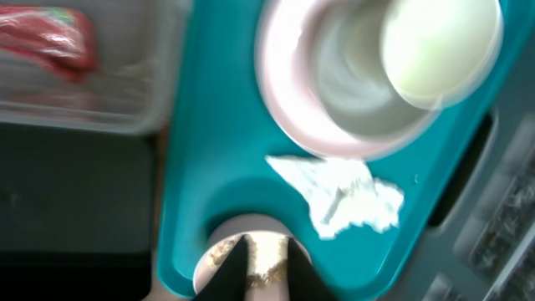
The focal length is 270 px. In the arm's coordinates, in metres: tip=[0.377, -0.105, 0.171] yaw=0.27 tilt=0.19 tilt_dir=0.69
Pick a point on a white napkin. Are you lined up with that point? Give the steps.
White napkin: at (349, 199)
Spot straight below the gripper: (235, 118)
Error right in the picture ≈ 0.119 m
Error up in the picture ≈ -0.090 m
Picture right, in the arm's axes = (cos(yaw), sin(yaw)) = (cos(0.27), sin(0.27)) = (0.964, 0.267)
Picture up, in the arm's axes = (-sin(yaw), cos(yaw)) = (-0.267, 0.964)
Move = error right * picture right + error up * picture up = 0.119 * (0.964, 0.267) + (-0.090) * (-0.267, 0.964) = (0.139, -0.055) m
Goal = tip + move = (0.377, -0.105) + (0.139, -0.055) = (0.516, -0.160) m
Length of the move = sqrt(0.139^2 + (-0.055)^2) = 0.149 m
Lined up (within 0.02 m)? 0.149 >= 0.02, so no
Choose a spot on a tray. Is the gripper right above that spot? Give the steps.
Tray: at (223, 184)
Spot straight below the gripper: (235, 118)
Error right in the picture ≈ -0.014 m
Error up in the picture ≈ -0.069 m
Picture right, in the arm's axes = (cos(yaw), sin(yaw)) = (cos(0.27), sin(0.27)) = (0.964, 0.267)
Picture up, in the arm's axes = (-sin(yaw), cos(yaw)) = (-0.267, 0.964)
Move = error right * picture right + error up * picture up = -0.014 * (0.964, 0.267) + (-0.069) * (-0.267, 0.964) = (0.005, -0.070) m
Goal = tip + move = (0.377, -0.105) + (0.005, -0.070) = (0.382, -0.175) m
Length of the move = sqrt(0.005^2 + (-0.070)^2) = 0.070 m
Lined up (within 0.02 m)? 0.070 >= 0.02, so no
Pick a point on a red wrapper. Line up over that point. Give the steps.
Red wrapper: at (45, 33)
Spot straight below the gripper: (235, 118)
Error right in the picture ≈ -0.141 m
Error up in the picture ≈ 0.073 m
Picture right, in the arm's axes = (cos(yaw), sin(yaw)) = (cos(0.27), sin(0.27)) = (0.964, 0.267)
Picture up, in the arm's axes = (-sin(yaw), cos(yaw)) = (-0.267, 0.964)
Move = error right * picture right + error up * picture up = -0.141 * (0.964, 0.267) + 0.073 * (-0.267, 0.964) = (-0.155, 0.033) m
Goal = tip + move = (0.377, -0.105) + (-0.155, 0.033) = (0.222, -0.072) m
Length of the move = sqrt((-0.155)^2 + 0.033^2) = 0.158 m
Lined up to begin with (within 0.02 m)? 0.158 >= 0.02, so no
